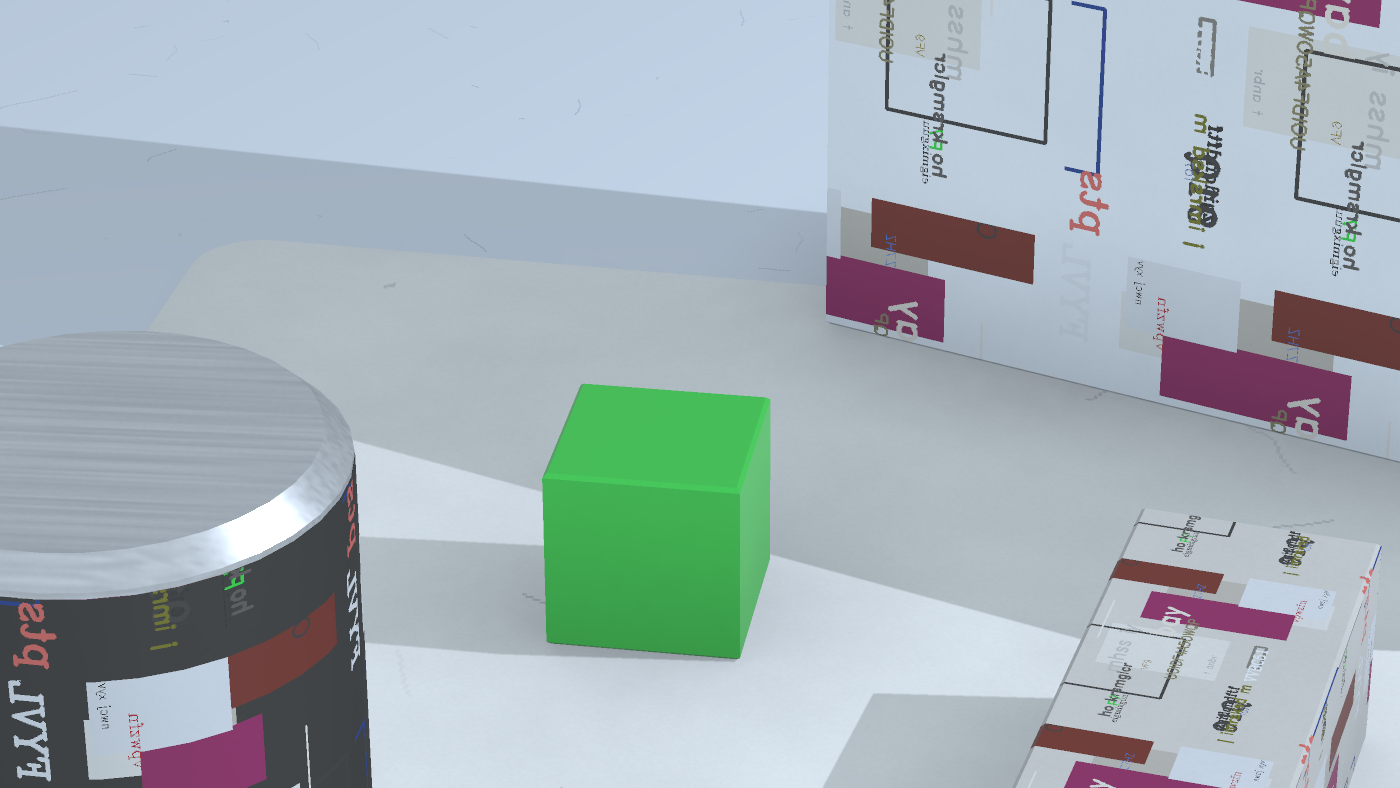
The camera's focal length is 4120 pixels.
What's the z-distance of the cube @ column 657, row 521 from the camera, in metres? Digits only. 0.732
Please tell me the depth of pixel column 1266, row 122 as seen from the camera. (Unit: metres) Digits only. 0.788
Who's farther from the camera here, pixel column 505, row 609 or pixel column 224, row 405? pixel column 505, row 609
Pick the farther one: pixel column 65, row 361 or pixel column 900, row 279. pixel column 900, row 279
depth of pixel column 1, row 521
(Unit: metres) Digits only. 0.569
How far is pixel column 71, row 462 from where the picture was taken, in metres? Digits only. 0.584
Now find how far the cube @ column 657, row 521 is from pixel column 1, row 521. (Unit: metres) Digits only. 0.186
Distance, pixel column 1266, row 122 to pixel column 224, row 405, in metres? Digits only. 0.265
